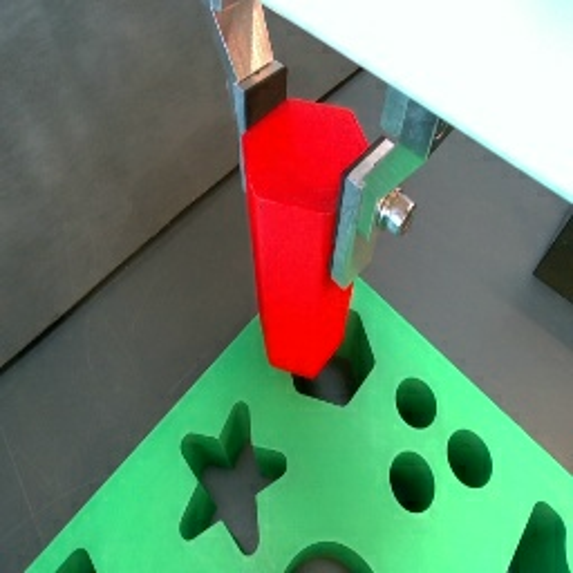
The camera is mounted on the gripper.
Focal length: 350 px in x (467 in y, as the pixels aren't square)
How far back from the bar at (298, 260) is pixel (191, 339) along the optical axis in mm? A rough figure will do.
137
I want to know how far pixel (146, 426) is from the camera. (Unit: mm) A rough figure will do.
240
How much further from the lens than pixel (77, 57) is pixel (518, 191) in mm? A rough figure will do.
55
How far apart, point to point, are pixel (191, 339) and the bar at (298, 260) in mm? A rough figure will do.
161
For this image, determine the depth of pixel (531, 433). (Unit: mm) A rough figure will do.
227
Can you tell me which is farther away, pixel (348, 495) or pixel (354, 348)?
pixel (354, 348)
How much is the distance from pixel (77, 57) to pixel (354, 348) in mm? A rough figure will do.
267
